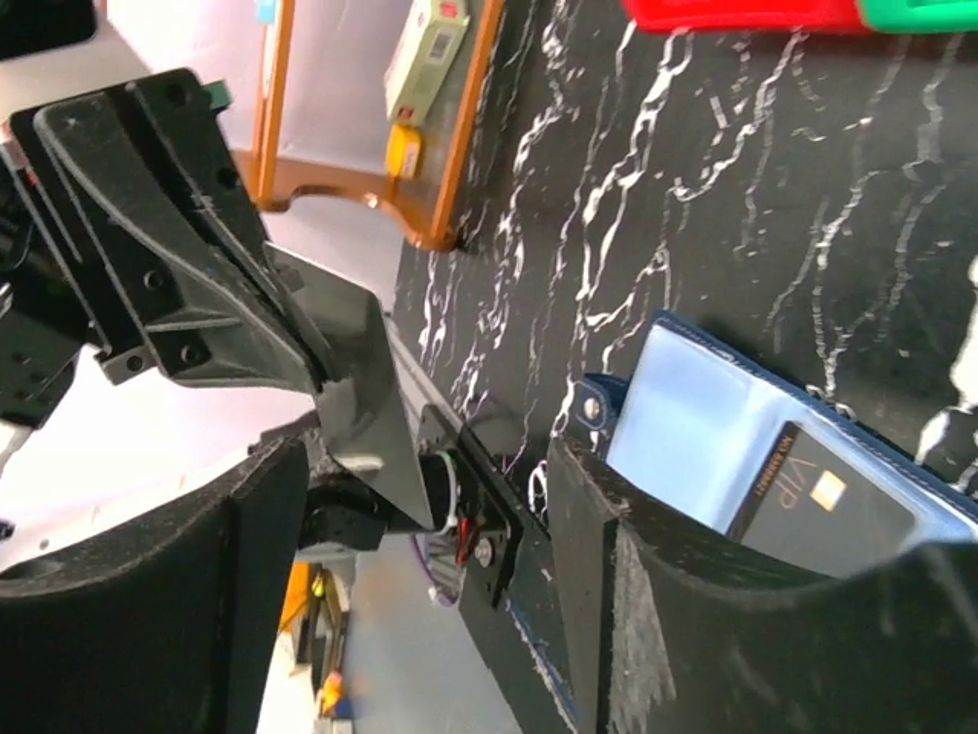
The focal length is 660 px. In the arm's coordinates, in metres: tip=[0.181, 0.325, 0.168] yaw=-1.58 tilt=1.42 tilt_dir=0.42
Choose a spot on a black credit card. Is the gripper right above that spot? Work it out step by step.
Black credit card: at (818, 519)
Where the gripper would land: (871, 469)
Gap right in the picture ≈ -0.020 m
Gap up in the picture ≈ -0.014 m
Picture right, in the arm's axes = (cos(yaw), sin(yaw)) = (cos(-1.58), sin(-1.58)) = (-0.009, -1.000)
Picture up, in the arm's axes = (-sin(yaw), cos(yaw)) = (1.000, -0.009)
Move = gap right · picture right + gap up · picture up = -0.020 · (-0.009, -1.000) + (-0.014) · (1.000, -0.009) = (-0.014, 0.020) m
Goal = tip + move = (0.181, 0.325) + (-0.014, 0.020) = (0.167, 0.345) m
Distance to move = √((-0.014)² + 0.020²) = 0.024 m
Lined up (within 0.02 m)? 0.024 ≥ 0.02, so no
